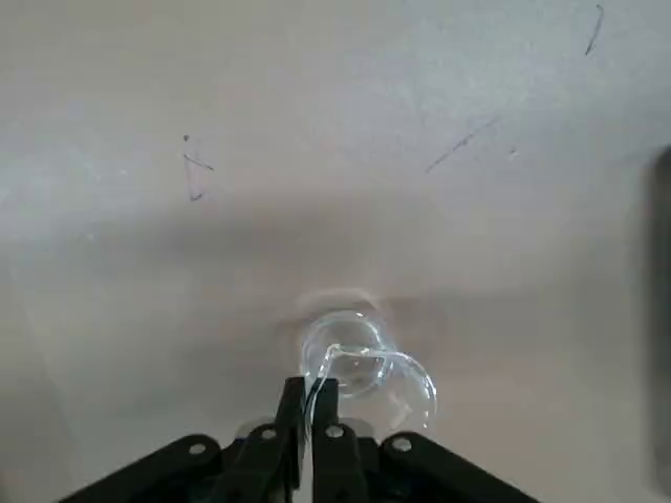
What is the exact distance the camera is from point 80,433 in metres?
0.227

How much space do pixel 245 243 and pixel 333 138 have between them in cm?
6.7

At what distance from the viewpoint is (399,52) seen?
0.601 feet

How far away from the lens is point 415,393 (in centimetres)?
21.7

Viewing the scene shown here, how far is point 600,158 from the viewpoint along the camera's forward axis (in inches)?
7.55

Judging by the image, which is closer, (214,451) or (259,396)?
(214,451)

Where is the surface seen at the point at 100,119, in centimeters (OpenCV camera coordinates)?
(-11.2, -6.3, 19.1)

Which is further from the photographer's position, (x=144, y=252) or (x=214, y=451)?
(x=144, y=252)

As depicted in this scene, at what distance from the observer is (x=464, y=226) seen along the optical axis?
0.200 metres

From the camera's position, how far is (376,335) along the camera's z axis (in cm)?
21.0

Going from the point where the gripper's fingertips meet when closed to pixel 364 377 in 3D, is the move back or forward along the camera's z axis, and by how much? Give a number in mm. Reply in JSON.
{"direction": "forward", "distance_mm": 57}

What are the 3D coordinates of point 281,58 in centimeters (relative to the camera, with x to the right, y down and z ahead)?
(-2.5, -8.9, 18.4)

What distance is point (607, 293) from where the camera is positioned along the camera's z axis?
0.206 metres

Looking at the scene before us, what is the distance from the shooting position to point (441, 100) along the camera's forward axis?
0.614ft

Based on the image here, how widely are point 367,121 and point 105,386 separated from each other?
19.8 centimetres

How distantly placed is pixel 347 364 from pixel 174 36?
0.177m

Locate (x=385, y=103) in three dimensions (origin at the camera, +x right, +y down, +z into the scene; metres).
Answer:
(0.022, -0.070, 0.188)

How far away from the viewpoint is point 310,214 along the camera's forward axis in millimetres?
199

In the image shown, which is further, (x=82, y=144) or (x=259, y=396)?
(x=259, y=396)

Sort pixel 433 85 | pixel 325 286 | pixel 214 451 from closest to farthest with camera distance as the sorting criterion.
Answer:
1. pixel 214 451
2. pixel 433 85
3. pixel 325 286

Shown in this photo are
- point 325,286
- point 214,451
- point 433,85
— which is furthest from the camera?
point 325,286

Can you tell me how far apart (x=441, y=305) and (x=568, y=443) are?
0.111 meters

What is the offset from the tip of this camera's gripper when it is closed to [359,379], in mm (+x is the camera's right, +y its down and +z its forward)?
(20, 12, 57)

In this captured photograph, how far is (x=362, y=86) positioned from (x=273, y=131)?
0.046 m

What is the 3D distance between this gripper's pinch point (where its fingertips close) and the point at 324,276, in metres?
0.066

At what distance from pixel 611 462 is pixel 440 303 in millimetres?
138

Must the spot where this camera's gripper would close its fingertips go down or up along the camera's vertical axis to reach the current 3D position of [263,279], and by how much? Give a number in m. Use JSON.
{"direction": "up", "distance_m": 0.041}
